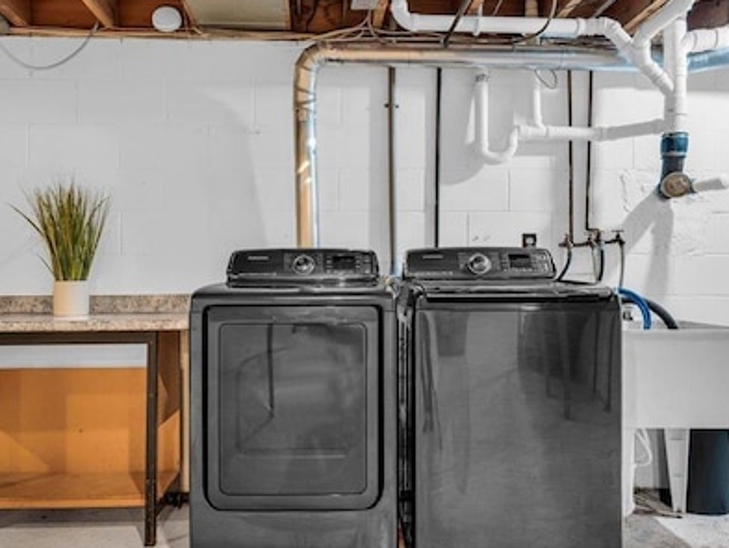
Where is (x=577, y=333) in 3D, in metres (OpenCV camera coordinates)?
(0.71, 0.20, 2.24)

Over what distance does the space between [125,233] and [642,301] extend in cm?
240

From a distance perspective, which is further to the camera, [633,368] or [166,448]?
[166,448]

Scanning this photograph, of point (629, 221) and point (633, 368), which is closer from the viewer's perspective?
point (633, 368)

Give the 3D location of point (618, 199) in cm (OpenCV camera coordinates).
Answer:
(128, -37, 340)

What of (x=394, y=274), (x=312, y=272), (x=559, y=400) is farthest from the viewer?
(x=394, y=274)

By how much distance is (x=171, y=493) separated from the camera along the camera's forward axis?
122 inches

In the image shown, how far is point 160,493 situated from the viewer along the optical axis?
9.45 feet

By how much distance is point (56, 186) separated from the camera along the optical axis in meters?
3.19

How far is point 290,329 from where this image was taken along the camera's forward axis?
7.40ft

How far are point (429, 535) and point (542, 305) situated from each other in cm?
86

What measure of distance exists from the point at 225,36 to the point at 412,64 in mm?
915

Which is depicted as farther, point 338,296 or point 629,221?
point 629,221

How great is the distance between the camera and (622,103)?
3418mm

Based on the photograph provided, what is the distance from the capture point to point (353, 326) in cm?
227

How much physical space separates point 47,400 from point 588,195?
281 cm

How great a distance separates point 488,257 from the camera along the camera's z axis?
2.80 metres

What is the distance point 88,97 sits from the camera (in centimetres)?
321

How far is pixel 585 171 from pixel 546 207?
27cm

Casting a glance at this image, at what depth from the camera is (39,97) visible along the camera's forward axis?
3188 millimetres

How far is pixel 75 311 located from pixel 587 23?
254 cm

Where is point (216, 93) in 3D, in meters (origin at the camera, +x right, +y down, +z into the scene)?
(-0.73, -0.88, 3.26)

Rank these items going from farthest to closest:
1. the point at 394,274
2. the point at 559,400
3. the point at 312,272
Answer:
the point at 394,274
the point at 312,272
the point at 559,400
